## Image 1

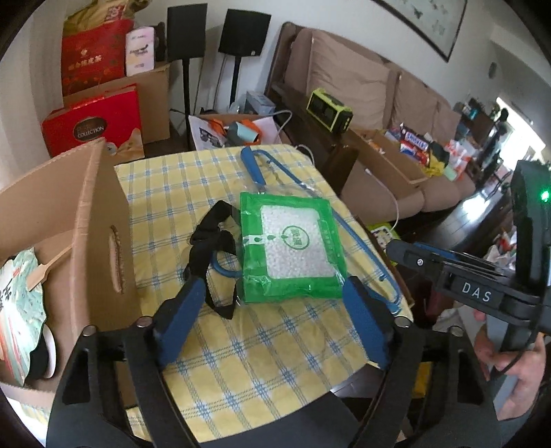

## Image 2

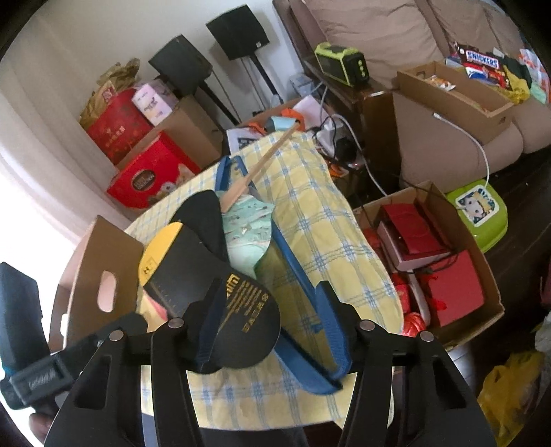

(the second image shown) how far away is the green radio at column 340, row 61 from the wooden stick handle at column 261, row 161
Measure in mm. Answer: 301 millimeters
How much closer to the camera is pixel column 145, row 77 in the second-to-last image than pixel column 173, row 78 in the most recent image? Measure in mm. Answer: 139 millimeters
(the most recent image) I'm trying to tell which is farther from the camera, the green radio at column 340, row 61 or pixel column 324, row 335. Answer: The green radio at column 340, row 61
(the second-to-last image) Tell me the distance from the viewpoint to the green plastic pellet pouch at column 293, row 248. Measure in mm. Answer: 224 millimeters
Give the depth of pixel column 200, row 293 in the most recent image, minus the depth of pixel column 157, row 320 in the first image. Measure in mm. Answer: 104 millimeters
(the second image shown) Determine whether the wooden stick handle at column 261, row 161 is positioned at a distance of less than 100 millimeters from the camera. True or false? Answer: False
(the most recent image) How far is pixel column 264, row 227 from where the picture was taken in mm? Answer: 191 millimeters
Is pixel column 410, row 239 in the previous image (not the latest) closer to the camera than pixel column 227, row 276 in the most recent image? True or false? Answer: False
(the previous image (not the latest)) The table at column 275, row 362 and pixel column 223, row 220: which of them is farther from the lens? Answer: Pixel column 223, row 220
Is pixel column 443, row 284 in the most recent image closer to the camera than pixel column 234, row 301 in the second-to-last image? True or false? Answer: False
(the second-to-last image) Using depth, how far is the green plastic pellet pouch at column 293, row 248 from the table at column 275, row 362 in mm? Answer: 120 millimeters
